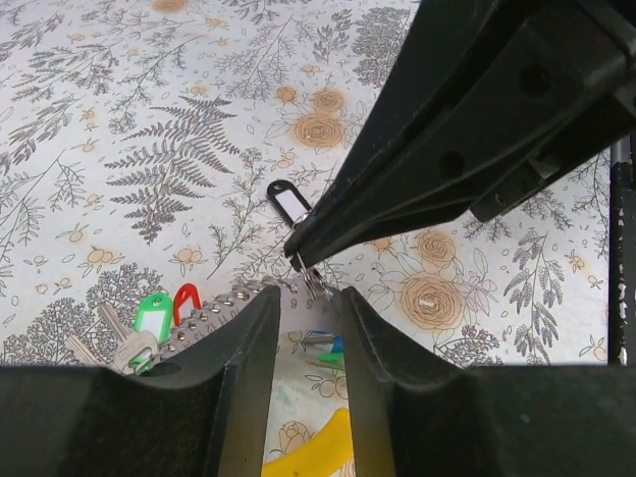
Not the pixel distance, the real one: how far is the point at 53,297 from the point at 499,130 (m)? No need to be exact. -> ~0.26 m
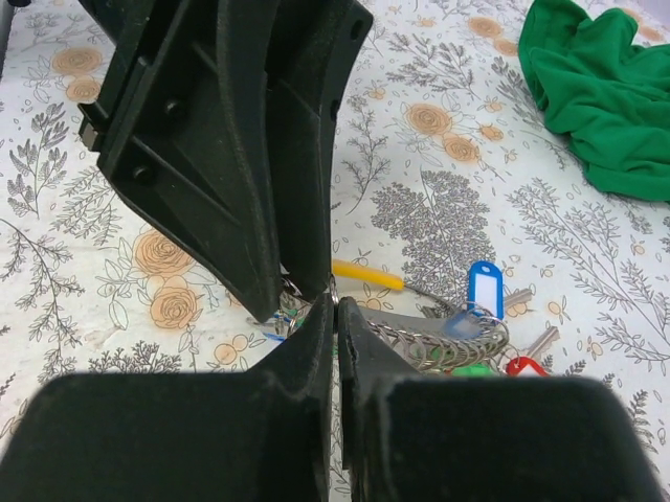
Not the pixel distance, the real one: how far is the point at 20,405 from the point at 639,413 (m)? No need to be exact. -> ~0.33 m
